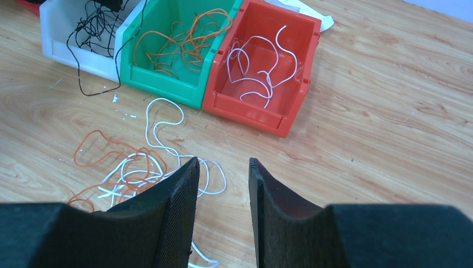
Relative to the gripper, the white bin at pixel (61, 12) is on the left.
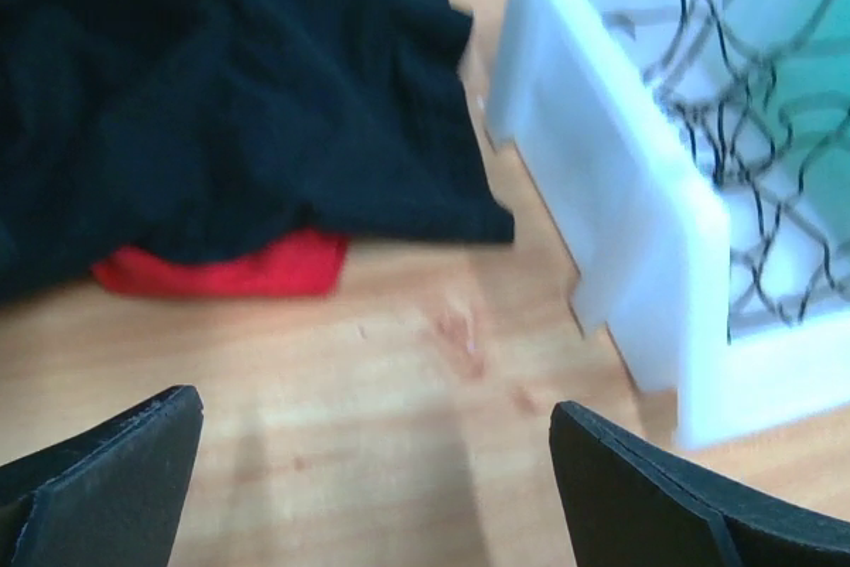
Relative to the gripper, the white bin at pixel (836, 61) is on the right.
